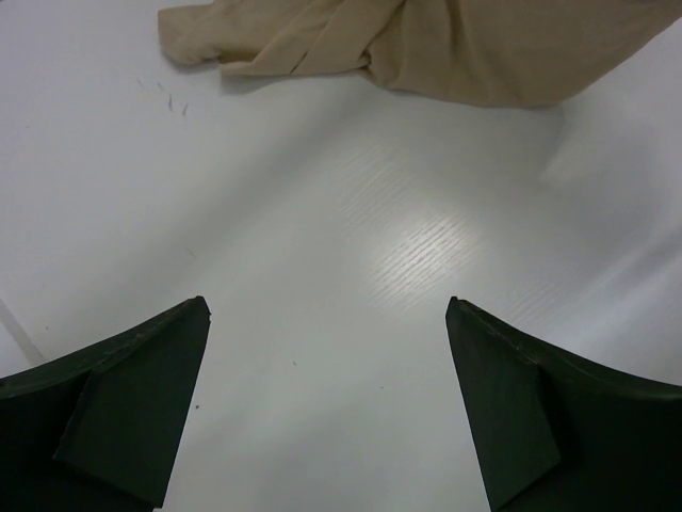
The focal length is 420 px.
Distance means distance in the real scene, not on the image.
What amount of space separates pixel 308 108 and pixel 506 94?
18.0cm

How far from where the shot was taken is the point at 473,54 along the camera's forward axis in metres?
0.369

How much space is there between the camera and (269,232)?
14.52 inches

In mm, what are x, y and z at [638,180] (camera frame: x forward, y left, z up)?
(363, -258, 66)

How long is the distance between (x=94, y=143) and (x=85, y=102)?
1.79 inches

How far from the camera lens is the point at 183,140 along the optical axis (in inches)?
15.35

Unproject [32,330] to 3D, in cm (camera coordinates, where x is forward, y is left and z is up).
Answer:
(36.1, 27.3, -6.4)

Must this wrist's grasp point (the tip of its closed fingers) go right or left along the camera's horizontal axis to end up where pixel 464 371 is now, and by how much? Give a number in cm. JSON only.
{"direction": "right", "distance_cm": 4.4}

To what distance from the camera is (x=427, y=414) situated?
1.097 ft

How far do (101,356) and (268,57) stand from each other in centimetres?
36.0

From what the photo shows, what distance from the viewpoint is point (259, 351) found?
1.146 feet

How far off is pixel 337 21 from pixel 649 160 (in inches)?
12.17

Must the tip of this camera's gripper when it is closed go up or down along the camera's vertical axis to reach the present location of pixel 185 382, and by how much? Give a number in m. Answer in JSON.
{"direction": "down", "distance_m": 0.021}

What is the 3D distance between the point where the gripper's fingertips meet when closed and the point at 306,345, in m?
0.209

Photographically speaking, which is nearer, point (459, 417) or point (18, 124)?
point (459, 417)

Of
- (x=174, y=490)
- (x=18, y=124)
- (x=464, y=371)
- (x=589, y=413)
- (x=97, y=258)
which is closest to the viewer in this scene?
(x=589, y=413)

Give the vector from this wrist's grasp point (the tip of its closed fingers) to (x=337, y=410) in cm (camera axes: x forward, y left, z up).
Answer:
(18.9, 0.0, -10.6)

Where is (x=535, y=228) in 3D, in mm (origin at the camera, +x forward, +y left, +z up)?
(359, -164, 24)

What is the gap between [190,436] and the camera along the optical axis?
0.338 metres

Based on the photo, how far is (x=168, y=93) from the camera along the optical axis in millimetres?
401

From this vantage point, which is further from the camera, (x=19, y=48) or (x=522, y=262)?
(x=19, y=48)

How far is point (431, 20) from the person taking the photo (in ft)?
1.259

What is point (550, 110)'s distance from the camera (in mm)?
380

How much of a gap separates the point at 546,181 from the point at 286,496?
34.2 cm

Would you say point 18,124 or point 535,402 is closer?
point 535,402

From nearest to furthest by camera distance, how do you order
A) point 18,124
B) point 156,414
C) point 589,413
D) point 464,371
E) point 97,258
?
point 589,413, point 156,414, point 464,371, point 97,258, point 18,124

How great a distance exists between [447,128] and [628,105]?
167 millimetres
